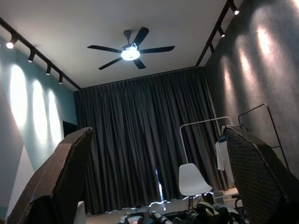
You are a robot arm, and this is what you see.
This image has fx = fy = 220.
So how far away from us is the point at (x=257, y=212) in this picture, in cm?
approx. 8cm

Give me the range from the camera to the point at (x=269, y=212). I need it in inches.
approx. 3in

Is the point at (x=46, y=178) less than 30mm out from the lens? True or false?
false

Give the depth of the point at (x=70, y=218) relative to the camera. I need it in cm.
approx. 8cm

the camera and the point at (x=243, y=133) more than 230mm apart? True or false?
false

